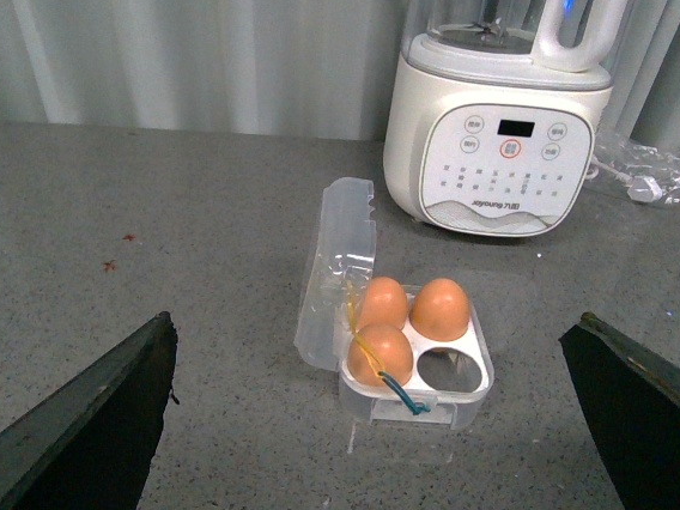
(1) Would the gripper still be short of the box at (472, 388) after advancing 0.3 m in the direction it points? Yes or no?
Solution: no
(2) Is the box at (472, 388) on the left or right of the gripper as seen in the photo? Use a full sentence.
Solution: In this image, the box at (472, 388) sits on the gripper's right.
(3) Up or down relative to the camera picture to get the arm pointing at the box at (472, 388)? Use a full sentence.
Solution: In the wrist camera frame, the gripper points at the box at (472, 388) by going down.
